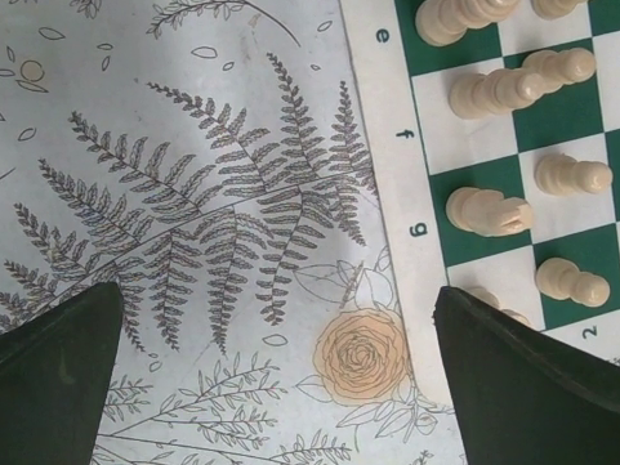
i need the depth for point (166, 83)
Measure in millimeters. about 191 millimeters
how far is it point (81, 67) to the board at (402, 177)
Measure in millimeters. about 121 millimeters
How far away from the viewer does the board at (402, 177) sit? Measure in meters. about 0.210 meters
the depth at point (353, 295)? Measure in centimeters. about 21.5 centimeters
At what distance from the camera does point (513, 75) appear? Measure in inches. about 6.8 inches
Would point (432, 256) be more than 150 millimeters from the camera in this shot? yep
